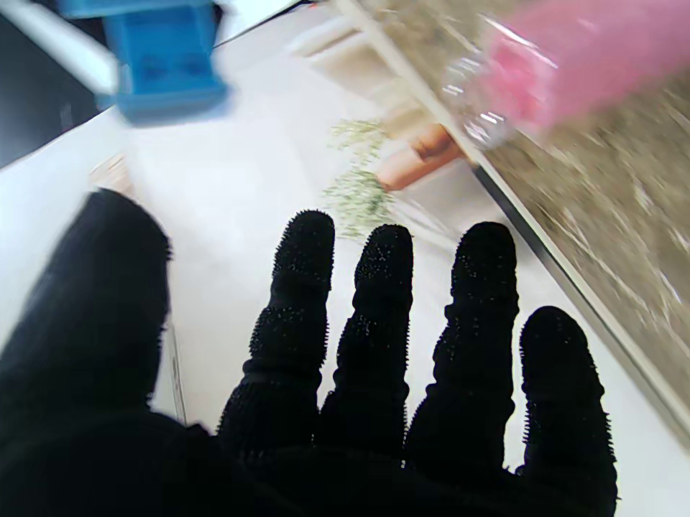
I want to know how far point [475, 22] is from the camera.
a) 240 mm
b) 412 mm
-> b)
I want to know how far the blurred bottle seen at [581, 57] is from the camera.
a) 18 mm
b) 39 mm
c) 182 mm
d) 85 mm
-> c)
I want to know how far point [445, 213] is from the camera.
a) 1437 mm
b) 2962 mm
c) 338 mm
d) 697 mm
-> d)
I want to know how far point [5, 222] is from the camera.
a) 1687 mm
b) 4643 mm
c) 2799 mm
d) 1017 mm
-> d)
